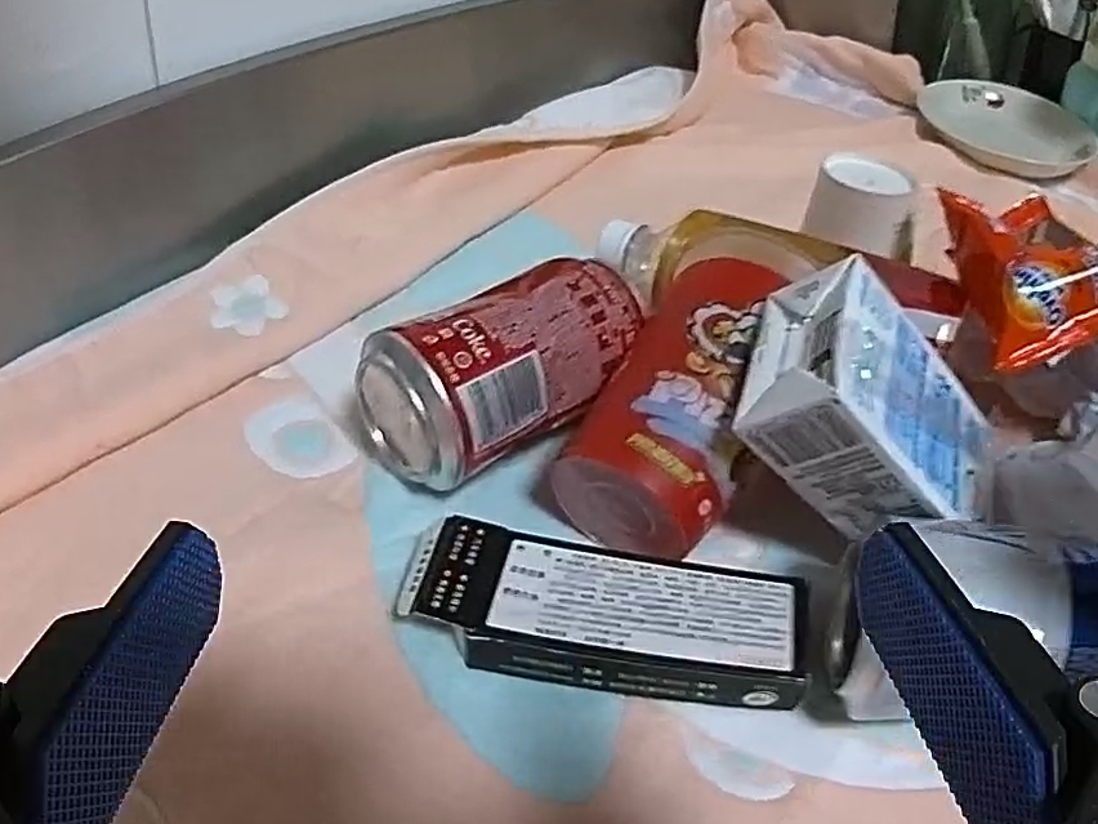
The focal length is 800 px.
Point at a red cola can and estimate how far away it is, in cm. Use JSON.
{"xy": [501, 370], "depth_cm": 28.0}
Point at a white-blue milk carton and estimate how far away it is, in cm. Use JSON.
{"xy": [862, 409], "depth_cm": 21.8}
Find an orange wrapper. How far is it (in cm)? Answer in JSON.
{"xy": [1043, 286], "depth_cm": 26.7}
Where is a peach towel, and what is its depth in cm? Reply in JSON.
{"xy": [44, 402], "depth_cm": 30.9}
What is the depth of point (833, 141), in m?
0.601
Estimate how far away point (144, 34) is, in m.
0.359
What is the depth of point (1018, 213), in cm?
31.9
